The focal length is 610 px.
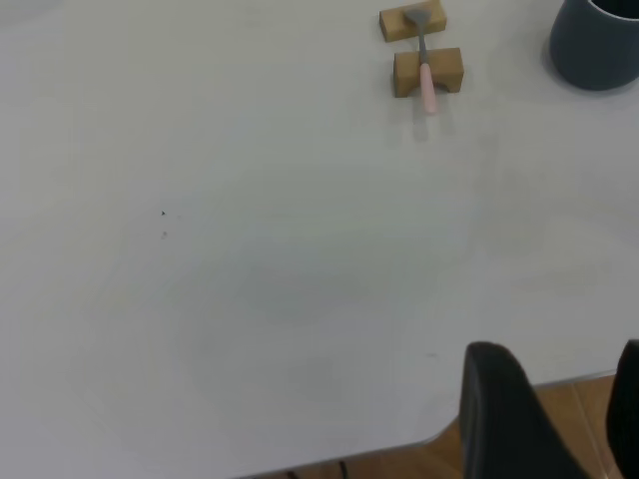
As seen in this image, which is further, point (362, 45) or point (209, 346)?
point (362, 45)

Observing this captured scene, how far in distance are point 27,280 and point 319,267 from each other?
24.8 centimetres

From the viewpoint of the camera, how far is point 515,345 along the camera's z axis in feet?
1.540

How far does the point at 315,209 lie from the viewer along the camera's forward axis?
0.536 m

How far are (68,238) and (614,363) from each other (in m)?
0.457

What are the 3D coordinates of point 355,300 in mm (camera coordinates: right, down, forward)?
(24, 44, 495)

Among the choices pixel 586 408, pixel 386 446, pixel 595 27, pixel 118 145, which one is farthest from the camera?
pixel 586 408

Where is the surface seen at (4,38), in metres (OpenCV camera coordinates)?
(-0.342, -0.223, 0.657)

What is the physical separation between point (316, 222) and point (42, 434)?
270mm

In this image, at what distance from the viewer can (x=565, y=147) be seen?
21.52 inches

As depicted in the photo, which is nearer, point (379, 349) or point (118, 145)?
point (379, 349)

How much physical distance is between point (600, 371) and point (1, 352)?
1.527ft

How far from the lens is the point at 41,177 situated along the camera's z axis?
0.572 meters

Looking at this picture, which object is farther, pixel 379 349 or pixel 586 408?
pixel 586 408

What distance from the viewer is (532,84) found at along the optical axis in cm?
58.0

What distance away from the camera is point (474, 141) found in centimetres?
55.6

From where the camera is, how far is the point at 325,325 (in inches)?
19.19

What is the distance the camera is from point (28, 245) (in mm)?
539

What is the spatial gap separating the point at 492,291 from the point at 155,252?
0.932ft

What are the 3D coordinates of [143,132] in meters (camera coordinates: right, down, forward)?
(-0.175, -0.110, 0.587)

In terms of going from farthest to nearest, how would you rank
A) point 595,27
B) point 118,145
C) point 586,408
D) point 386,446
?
point 586,408
point 118,145
point 595,27
point 386,446

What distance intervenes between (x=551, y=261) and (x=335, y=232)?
17.8 cm

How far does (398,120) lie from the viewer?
0.573 metres
